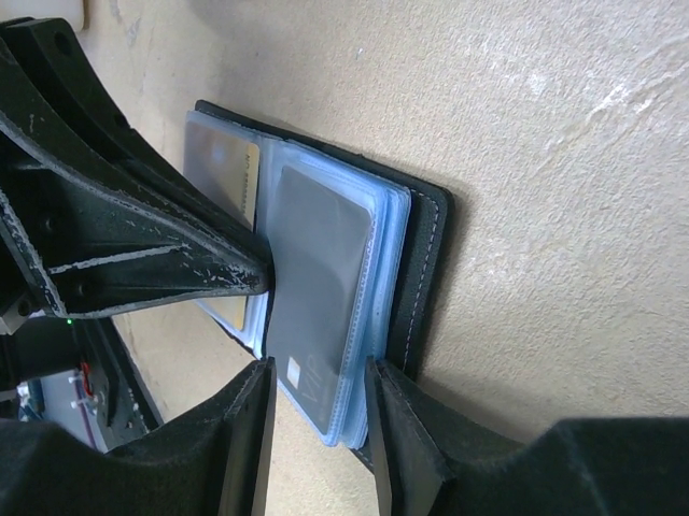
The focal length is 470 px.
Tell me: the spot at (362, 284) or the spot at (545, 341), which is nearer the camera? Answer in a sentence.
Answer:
Looking at the spot at (362, 284) and the spot at (545, 341), what sits nearer the lens is the spot at (545, 341).
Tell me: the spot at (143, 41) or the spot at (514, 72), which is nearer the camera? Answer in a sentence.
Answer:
Looking at the spot at (143, 41) and the spot at (514, 72), what sits nearer the lens is the spot at (514, 72).
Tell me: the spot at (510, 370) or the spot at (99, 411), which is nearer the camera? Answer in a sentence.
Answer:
Looking at the spot at (510, 370) and the spot at (99, 411), what sits nearer the lens is the spot at (510, 370).
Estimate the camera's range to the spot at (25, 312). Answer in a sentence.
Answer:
In this image, the depth of the spot at (25, 312) is roughly 0.173 m.
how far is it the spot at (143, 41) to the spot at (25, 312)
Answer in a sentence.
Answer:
The direct distance between the spot at (143, 41) and the spot at (25, 312) works out to 0.180 m.
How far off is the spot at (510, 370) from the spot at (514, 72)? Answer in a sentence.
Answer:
Measured point to point, the spot at (514, 72) and the spot at (510, 370) are 0.074 m apart.
